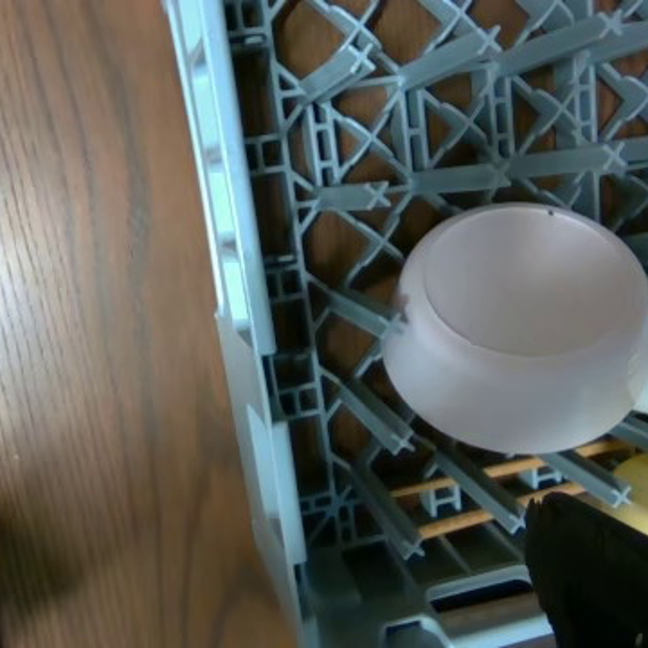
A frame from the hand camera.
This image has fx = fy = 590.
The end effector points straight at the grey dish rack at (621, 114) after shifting 21 cm to the right and 4 cm up.
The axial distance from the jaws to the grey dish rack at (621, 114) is 27 cm.
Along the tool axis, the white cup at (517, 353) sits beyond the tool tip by 13 cm.
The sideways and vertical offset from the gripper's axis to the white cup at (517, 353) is 11 cm to the right and 4 cm down.
